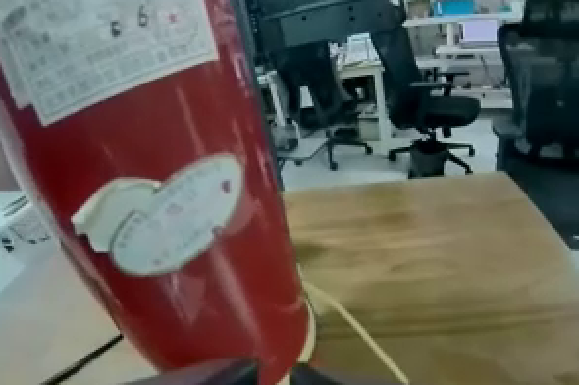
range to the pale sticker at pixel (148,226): 10.4cm.
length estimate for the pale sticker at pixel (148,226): 6.0cm.
